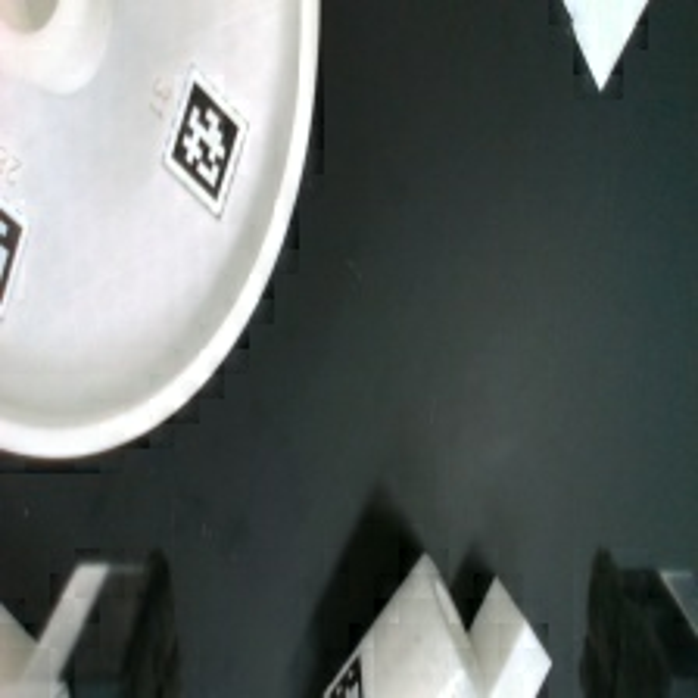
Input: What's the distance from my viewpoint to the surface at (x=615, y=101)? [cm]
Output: ~25.8 centimeters
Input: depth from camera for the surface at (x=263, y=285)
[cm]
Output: ~20.1 centimeters
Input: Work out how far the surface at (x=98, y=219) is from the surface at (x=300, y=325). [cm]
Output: ~8.8 centimeters
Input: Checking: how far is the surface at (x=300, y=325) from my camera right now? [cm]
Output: ~23.3 centimeters
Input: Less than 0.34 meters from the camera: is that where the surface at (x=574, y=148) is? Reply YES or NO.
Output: YES
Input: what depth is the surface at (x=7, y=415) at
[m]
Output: ~0.192 meters
